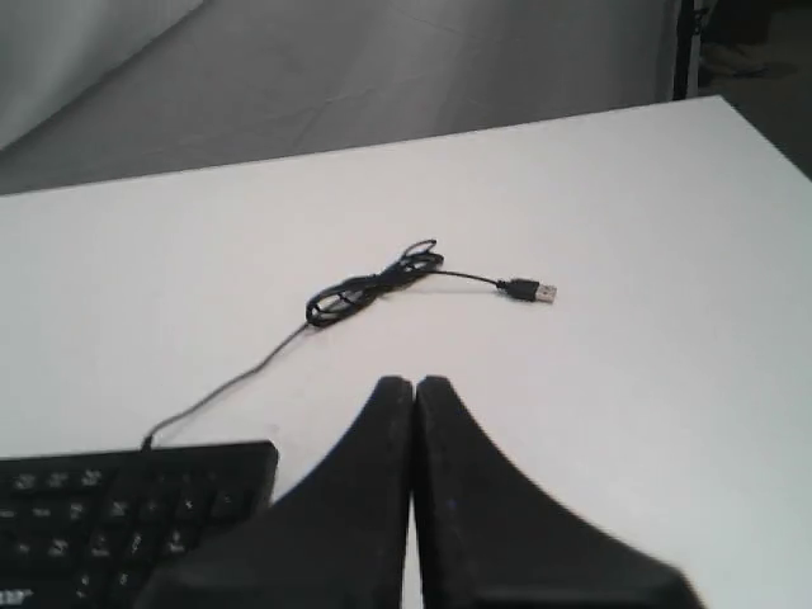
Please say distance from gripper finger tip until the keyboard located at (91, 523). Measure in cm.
Around 25.2 centimeters, I'd say.
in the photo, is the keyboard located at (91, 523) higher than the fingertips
No.
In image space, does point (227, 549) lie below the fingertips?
Yes.
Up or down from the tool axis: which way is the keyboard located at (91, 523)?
It's down.
